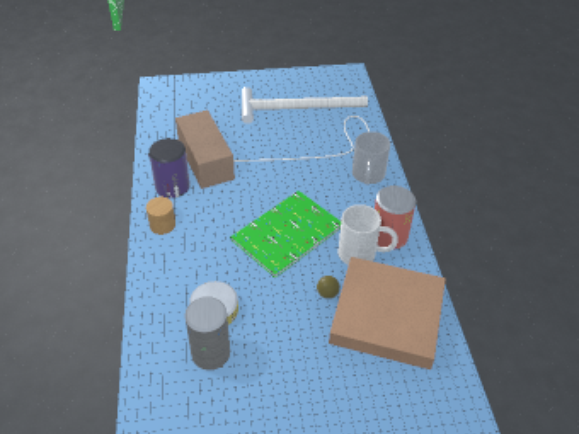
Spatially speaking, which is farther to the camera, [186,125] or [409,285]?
[186,125]

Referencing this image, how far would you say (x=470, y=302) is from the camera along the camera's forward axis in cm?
203.1

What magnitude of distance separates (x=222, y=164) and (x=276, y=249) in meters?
0.23

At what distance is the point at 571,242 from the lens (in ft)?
7.23

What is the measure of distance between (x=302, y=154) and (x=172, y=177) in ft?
1.02

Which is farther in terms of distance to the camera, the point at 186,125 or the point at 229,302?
the point at 186,125

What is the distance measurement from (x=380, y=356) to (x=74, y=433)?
1.00 meters

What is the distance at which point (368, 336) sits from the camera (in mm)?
1101

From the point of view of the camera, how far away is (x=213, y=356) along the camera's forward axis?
1058 millimetres

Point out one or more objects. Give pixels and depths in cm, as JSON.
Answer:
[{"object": "mug", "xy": [361, 240], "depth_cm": 118.9}, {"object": "can", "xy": [169, 167], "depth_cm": 129.2}, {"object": "hammer", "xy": [295, 104], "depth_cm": 155.7}]

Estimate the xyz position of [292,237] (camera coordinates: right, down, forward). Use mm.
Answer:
(5, 40, 1278)

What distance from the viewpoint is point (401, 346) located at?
108.9cm

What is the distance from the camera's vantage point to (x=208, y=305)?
1032 millimetres

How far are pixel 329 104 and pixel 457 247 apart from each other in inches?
33.70

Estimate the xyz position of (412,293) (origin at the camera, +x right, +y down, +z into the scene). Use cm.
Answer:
(21.8, 13.5, 116.2)

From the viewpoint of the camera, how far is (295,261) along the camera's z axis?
4.096 feet

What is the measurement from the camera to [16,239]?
2170 millimetres

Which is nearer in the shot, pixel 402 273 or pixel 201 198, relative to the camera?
pixel 402 273
